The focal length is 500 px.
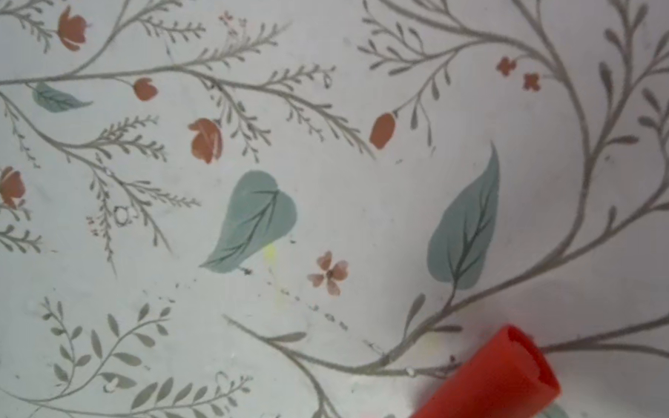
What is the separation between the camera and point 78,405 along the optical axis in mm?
180

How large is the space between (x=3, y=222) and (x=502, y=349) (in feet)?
0.549

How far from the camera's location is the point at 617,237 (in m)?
0.099

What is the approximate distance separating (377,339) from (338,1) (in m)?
0.080

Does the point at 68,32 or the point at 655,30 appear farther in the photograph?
the point at 68,32

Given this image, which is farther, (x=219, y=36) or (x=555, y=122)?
(x=219, y=36)

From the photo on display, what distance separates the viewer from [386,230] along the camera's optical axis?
12.5 cm

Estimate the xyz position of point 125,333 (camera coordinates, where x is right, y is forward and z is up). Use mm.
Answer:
(-61, 168, -36)

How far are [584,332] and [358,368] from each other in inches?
2.30

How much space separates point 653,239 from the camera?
0.096m

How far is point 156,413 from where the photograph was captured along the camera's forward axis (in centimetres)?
16.5

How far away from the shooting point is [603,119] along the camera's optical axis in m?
0.099

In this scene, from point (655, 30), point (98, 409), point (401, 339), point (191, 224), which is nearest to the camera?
point (655, 30)

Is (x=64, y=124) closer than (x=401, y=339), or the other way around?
(x=401, y=339)

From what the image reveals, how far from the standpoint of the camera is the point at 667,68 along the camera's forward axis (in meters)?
0.092

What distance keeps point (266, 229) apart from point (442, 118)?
0.056 metres

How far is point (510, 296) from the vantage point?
111mm

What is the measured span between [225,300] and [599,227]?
0.103 m

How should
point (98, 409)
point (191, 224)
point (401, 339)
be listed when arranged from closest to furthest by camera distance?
point (401, 339) < point (191, 224) < point (98, 409)

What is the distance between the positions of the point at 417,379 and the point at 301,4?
0.094 metres

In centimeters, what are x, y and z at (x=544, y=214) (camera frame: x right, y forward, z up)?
(4.8, 10.6, -0.1)

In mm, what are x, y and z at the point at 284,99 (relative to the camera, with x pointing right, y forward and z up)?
(-12, 135, 27)

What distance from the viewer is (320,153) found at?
0.432 feet
